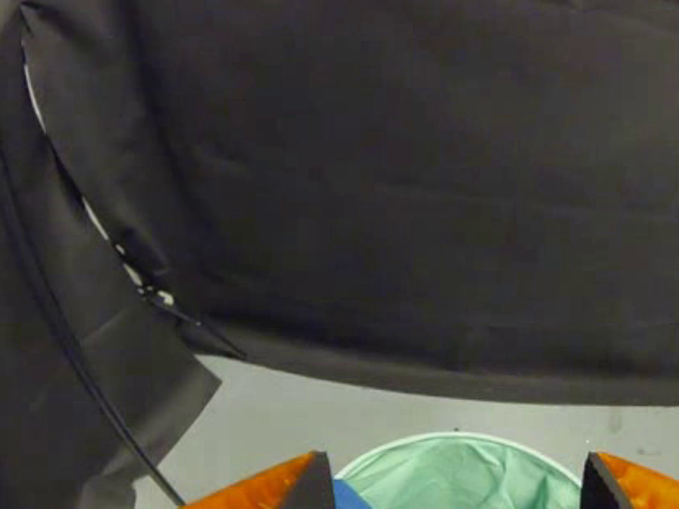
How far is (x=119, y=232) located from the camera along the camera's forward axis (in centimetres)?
97.0

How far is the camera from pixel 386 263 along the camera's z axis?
98.1 centimetres

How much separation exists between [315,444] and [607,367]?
73.4 centimetres

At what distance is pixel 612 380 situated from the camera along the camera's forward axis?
115.6cm

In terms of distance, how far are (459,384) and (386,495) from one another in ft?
1.909

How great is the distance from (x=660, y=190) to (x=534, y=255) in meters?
0.273

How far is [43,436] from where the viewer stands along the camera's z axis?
33.13 inches

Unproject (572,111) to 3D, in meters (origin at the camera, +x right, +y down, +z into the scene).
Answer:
(0.345, -0.250, 0.707)

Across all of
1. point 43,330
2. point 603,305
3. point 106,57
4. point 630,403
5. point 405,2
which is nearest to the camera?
point 405,2

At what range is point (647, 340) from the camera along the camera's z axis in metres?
1.062

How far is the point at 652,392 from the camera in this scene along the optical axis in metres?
1.148

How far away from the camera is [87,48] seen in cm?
71.5

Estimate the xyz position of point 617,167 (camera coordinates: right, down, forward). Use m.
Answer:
(0.456, -0.167, 0.766)

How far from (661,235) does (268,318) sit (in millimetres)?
847

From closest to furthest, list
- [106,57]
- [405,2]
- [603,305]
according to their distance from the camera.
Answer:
[405,2], [106,57], [603,305]

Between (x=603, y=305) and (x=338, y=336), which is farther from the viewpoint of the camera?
(x=338, y=336)

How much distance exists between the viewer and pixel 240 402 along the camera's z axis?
1172mm

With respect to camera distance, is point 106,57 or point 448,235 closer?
point 106,57

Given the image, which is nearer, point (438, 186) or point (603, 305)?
point (438, 186)

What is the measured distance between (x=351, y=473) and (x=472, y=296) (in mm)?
545

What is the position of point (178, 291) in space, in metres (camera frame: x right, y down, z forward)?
(-0.362, 0.092, 1.127)

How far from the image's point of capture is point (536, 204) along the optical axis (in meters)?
0.840

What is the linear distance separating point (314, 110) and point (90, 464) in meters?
0.906
